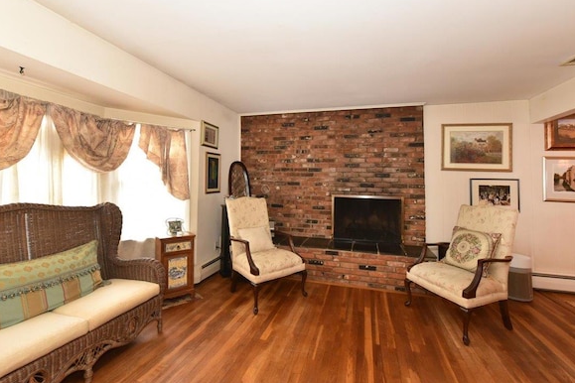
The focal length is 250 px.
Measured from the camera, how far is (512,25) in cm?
179

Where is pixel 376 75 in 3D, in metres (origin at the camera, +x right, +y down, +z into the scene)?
(0.97, -1.26, 2.72)

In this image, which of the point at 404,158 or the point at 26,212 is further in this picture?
the point at 404,158

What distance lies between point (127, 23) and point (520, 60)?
3.36 metres

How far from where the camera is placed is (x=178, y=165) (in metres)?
3.15

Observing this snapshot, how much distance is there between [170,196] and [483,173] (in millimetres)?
4306

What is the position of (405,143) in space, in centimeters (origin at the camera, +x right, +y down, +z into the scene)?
(177, -73, 377)

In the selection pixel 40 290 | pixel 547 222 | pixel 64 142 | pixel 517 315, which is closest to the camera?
pixel 40 290

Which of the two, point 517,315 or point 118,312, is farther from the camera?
point 517,315

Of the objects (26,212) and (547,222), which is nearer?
(26,212)

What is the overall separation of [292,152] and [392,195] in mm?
1711

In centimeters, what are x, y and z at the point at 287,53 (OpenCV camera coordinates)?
(0, -124, 222)

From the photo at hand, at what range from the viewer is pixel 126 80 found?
89.2 inches

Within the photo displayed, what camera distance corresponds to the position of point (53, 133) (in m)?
2.29

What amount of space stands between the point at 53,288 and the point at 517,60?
169 inches

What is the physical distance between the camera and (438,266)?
2731mm

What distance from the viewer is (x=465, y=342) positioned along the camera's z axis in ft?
7.32

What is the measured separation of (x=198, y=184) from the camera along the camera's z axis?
3.36 m

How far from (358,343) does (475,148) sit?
315 cm

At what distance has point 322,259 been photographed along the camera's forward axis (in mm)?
3562

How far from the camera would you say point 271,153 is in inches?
169

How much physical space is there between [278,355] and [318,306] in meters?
0.94

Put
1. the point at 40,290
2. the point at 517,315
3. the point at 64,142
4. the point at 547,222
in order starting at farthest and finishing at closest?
the point at 547,222, the point at 517,315, the point at 64,142, the point at 40,290
